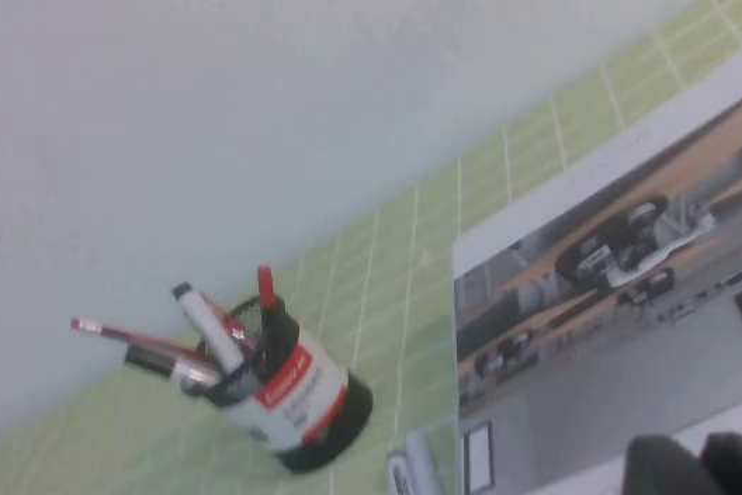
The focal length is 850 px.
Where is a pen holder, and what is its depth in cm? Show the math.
Pixel: (304, 401)
Edges: (250, 433), (317, 343)
Size in pixels = √((317 − 250)² + (433 − 343)²) = 112 px
Physical size ≈ 7.5 cm
Depth = focal length × physical size ÷ size in pixels = 850 × 7.5 ÷ 112 = 56.9 cm
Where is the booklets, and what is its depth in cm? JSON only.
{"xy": [626, 324], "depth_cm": 37.2}
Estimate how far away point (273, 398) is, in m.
0.531
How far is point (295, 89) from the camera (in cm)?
74.6
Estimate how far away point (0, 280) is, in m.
0.940
